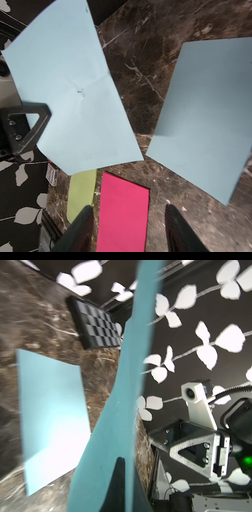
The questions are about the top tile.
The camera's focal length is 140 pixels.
The sideways correction needed to align the end effector with the raised blue sheet at (71, 92) is 6 cm left.
In the gripper's frame, the raised blue sheet at (71, 92) sits relative to its pointing line, up or down, at 5 cm up.
The approach-axis offset between the TCP and the raised blue sheet at (71, 92) is 9 cm.
